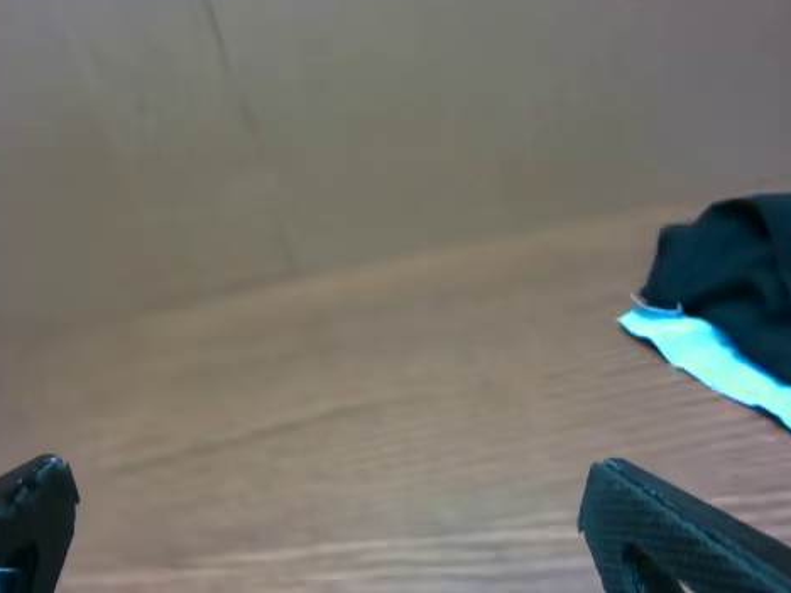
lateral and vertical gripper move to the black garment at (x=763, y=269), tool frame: right by 28.0 centimeters / down by 6.5 centimeters
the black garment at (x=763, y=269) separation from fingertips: 38.4 centimeters
